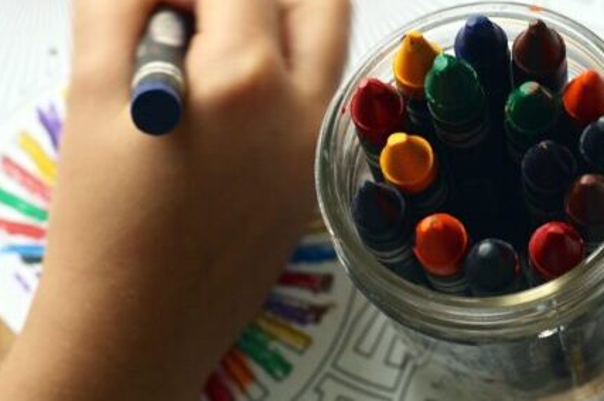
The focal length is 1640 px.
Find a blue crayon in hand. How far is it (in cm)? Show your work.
Location: (160, 72)
Edges: (150, 134), (170, 7)
Size in pixels = sqrt((170 - 150)**2 + (134 - 7)**2) = 129 px
Actual size ~ 3.1 cm
Depth = focal length * actual size / size in pixels = 1640 * 3.1 / 129 = 39.4 cm
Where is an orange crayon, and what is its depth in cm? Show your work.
Location: (413, 78)
Edges: (412, 31), (417, 133)
Size in pixels = sqrt((417 - 412)**2 + (133 - 31)**2) = 102 px
Actual size ~ 2.0 cm
Depth = focal length * actual size / size in pixels = 1640 * 2.0 / 102 = 32.2 cm
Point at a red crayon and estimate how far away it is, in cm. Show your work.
Location: (376, 117)
Edges: (375, 178), (378, 79)
Size in pixels = sqrt((378 - 375)**2 + (178 - 79)**2) = 99 px
Actual size ~ 2.0 cm
Depth = focal length * actual size / size in pixels = 1640 * 2.0 / 99 = 33.1 cm
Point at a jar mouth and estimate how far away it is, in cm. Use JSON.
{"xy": [528, 301], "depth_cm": 31.5}
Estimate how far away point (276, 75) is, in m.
0.408
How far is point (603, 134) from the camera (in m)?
0.314
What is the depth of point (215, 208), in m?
0.394
